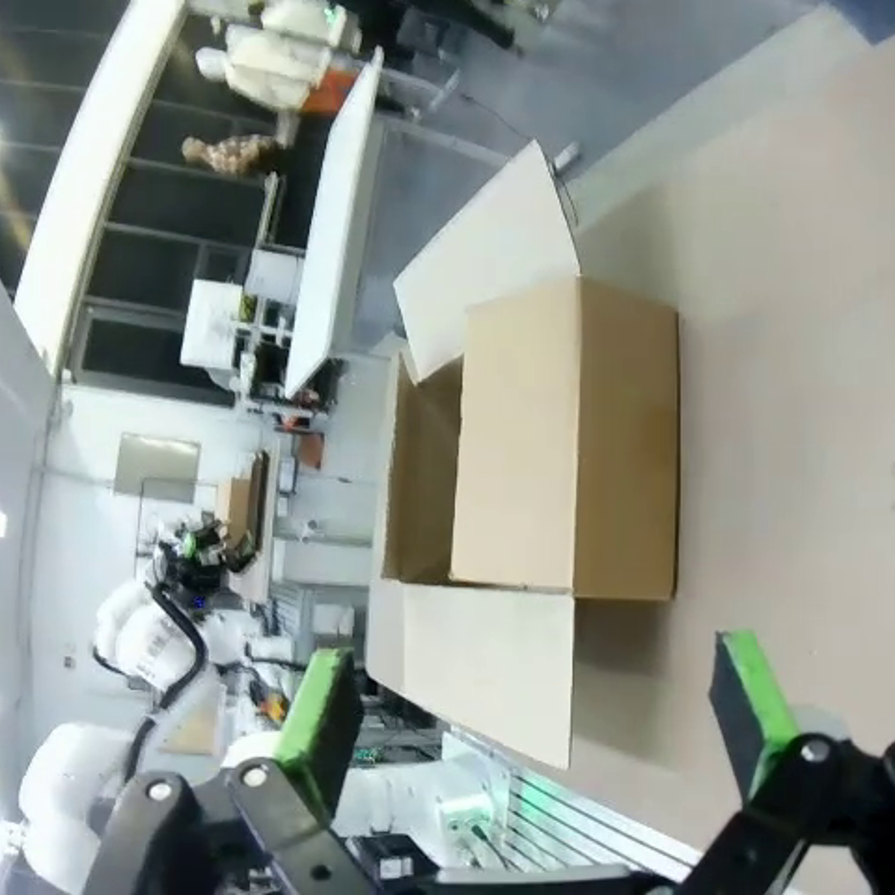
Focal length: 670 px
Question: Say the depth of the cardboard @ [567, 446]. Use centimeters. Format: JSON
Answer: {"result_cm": 48.7}

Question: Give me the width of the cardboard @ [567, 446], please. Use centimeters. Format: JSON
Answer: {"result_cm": 17.8}

